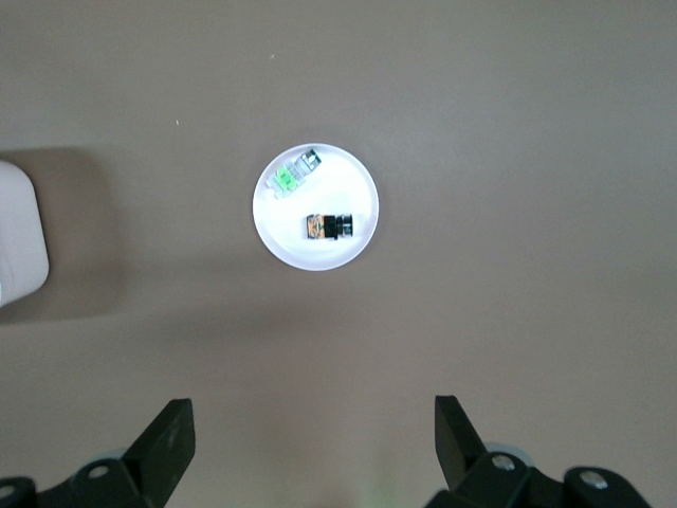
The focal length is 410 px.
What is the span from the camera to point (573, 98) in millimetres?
600

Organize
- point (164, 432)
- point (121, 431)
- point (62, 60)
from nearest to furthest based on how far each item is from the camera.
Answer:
point (164, 432)
point (62, 60)
point (121, 431)

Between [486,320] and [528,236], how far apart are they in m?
0.146

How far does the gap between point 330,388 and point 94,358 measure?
1.245 ft

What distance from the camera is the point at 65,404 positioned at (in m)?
0.658

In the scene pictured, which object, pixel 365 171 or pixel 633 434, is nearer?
pixel 365 171

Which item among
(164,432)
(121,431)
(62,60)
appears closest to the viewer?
(164,432)

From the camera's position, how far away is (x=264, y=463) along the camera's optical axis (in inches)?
26.77

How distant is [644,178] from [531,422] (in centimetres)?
42.7

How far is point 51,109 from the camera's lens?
588 millimetres

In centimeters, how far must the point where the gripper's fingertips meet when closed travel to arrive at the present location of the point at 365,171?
47.2

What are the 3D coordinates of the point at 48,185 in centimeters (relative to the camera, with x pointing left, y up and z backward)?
(43.6, 10.4, -60.4)

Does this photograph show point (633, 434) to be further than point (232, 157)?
Yes

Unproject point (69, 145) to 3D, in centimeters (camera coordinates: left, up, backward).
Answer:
(40.0, 16.2, -59.6)

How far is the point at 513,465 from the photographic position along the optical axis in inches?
3.99

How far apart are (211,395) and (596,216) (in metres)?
0.669

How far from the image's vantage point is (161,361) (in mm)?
649

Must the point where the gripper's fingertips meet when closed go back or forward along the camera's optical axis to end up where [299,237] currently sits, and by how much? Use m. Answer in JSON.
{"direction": "forward", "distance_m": 0.458}

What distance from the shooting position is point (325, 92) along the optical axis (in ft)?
1.943

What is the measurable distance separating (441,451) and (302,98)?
1.805ft

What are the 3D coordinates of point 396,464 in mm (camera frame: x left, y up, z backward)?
(-93, -351, -685)

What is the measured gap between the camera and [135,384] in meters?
0.655

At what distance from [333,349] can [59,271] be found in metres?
0.440

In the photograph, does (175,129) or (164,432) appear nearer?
(164,432)

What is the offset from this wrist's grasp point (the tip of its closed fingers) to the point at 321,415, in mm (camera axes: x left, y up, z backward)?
(22, -202, -505)

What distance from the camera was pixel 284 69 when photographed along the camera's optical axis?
0.586 m

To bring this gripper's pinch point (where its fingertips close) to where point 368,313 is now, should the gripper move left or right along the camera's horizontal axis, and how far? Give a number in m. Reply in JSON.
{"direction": "right", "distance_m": 0.054}
